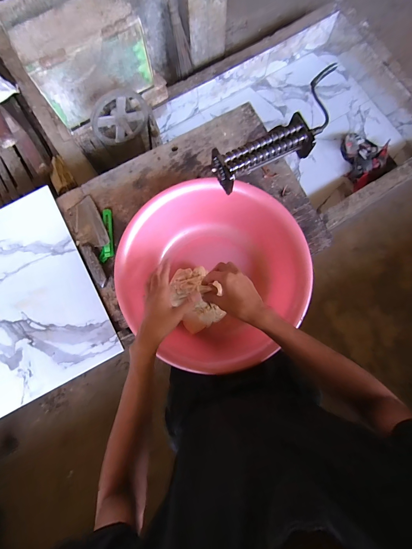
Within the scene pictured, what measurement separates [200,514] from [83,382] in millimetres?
1393

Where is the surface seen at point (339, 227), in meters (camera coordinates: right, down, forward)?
(0.792, -0.278, 1.575)

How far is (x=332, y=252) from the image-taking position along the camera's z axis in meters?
1.635

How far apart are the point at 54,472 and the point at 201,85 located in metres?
2.217

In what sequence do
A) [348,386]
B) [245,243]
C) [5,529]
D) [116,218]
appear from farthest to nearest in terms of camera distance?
[5,529] → [116,218] → [245,243] → [348,386]

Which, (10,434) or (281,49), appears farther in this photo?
(281,49)

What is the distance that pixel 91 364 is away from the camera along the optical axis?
2.104 feet

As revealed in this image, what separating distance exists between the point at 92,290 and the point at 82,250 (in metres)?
0.108

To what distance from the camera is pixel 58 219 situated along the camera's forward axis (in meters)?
0.714

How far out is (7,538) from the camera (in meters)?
1.280

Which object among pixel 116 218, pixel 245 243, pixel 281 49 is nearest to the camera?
pixel 245 243

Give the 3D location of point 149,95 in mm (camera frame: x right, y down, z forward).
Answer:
(-203, -643, 989)

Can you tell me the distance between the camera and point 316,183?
5.481ft

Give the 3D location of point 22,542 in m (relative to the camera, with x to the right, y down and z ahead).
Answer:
(-0.878, 1.286, 1.258)

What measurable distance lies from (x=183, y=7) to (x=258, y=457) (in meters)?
2.051

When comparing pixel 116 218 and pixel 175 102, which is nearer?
pixel 116 218

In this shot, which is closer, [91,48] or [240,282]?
[240,282]

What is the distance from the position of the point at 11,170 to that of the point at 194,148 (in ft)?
3.092

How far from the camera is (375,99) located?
5.686ft

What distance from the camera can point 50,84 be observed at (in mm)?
821

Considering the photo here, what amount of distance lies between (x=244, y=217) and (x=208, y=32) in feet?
5.405

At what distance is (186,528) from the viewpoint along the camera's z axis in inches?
8.69

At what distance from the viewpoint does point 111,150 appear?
1.061m
